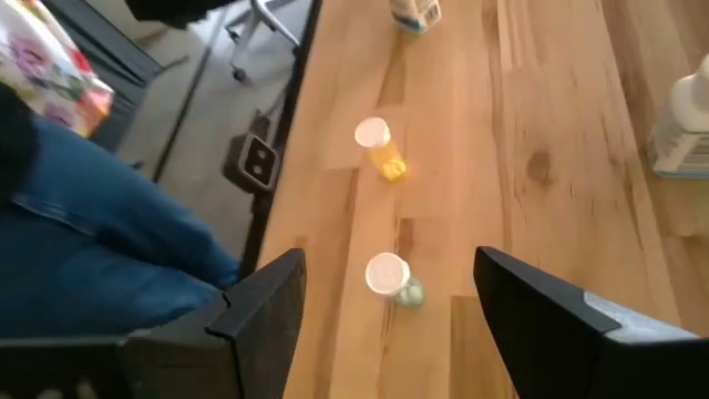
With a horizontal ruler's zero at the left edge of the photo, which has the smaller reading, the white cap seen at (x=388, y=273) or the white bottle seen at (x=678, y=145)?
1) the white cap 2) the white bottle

1

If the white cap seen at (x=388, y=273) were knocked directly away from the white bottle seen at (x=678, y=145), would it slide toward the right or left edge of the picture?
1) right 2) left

2

